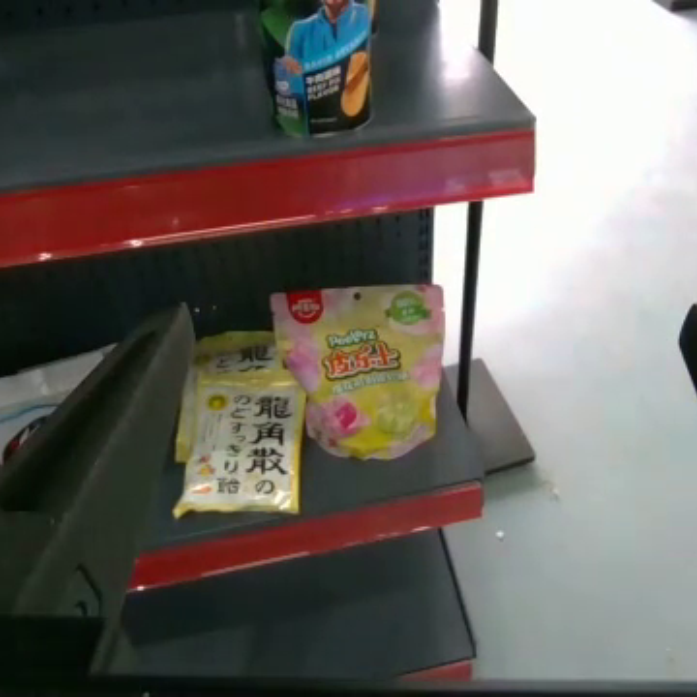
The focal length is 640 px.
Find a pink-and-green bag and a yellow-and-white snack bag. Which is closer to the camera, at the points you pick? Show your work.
Pink-and-green bag: pixel (359, 366), depth ≈ 66.8 cm
Yellow-and-white snack bag: pixel (239, 428), depth ≈ 73.5 cm
Depths: 66.8 < 73.5
Answer: pink-and-green bag
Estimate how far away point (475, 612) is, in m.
1.207
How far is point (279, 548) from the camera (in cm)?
69.5
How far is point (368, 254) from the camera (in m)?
0.840
